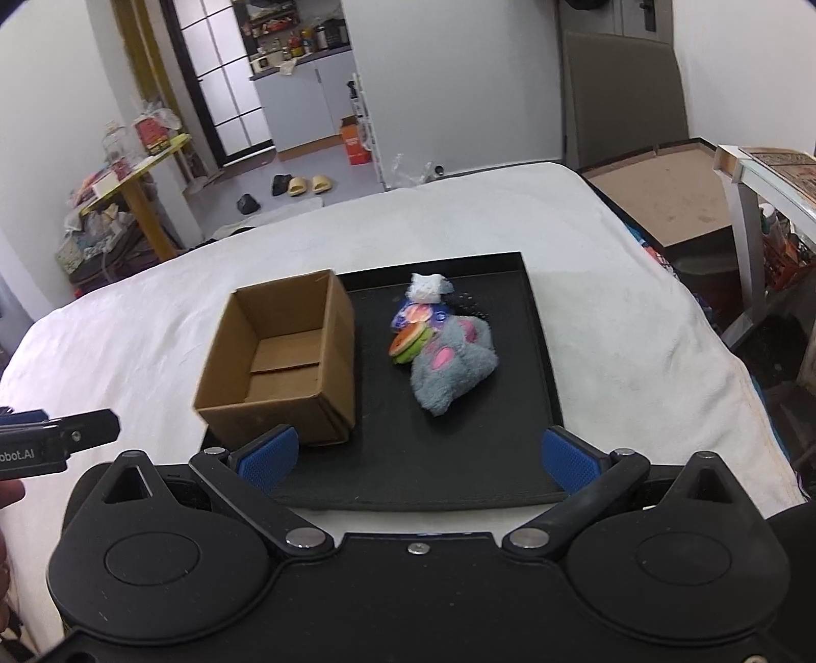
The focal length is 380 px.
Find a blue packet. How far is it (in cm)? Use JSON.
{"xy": [416, 314], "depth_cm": 48.9}
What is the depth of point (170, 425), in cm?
47.1
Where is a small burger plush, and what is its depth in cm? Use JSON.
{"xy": [408, 344], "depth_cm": 43.2}
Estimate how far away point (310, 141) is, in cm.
254.4
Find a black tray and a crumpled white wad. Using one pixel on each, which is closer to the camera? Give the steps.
Black tray: at (510, 438), depth: about 37.4 cm
Crumpled white wad: at (428, 285), depth: about 48.9 cm
Depths: 37.4 < 48.9
Closer: black tray
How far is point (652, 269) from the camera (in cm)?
48.0
